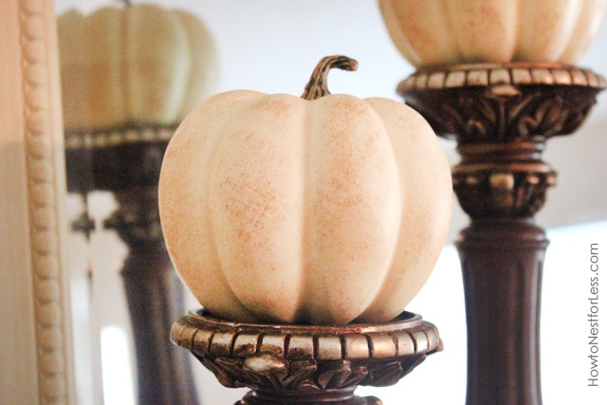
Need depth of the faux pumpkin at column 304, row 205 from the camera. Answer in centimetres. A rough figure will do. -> 47 cm
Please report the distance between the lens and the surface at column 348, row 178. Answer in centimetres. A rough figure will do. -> 47 cm
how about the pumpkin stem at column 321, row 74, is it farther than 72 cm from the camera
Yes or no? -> no
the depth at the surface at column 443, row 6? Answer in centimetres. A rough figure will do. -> 64 cm
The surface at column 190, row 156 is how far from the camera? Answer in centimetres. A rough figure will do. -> 50 cm
